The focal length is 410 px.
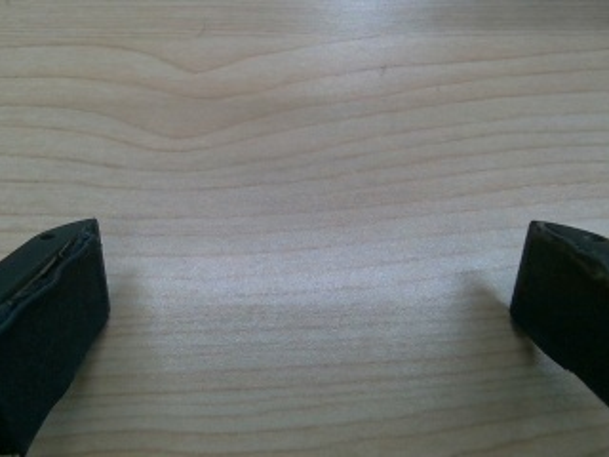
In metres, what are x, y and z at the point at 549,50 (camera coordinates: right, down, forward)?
(0.085, -0.062, 0.152)

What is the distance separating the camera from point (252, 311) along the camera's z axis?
10.0cm

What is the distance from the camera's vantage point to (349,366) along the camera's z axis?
0.095 meters

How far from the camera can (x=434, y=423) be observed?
0.091 m

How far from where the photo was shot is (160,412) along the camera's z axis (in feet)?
0.288

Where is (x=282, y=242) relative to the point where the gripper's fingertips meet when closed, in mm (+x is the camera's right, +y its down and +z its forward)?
(-5, -4, -5)

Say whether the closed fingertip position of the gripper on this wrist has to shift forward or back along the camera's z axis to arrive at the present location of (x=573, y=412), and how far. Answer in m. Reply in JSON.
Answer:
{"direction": "back", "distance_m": 0.027}

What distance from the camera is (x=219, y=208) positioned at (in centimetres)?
11.3

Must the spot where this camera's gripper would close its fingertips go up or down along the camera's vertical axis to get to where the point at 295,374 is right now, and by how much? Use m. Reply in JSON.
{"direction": "down", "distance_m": 0.025}

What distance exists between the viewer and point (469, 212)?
0.388ft

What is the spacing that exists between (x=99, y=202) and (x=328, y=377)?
7.7 centimetres

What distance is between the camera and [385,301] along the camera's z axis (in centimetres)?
10.4

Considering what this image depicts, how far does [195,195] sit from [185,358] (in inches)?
1.78

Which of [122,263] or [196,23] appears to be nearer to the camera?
[122,263]

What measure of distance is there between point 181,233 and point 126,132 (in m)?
0.041

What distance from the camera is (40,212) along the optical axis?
0.108 metres

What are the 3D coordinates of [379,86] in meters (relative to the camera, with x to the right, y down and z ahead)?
(0.024, -0.047, 0.139)

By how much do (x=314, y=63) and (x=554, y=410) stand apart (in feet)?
0.386

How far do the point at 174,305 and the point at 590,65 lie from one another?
15.7 centimetres

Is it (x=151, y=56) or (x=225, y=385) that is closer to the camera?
(x=225, y=385)

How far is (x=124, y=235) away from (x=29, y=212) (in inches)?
1.13

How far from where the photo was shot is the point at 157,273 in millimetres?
103

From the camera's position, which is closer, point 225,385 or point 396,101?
point 225,385

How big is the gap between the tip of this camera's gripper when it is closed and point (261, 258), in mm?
13

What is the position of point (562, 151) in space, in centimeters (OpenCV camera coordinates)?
(7.7, -2.3, 13.1)
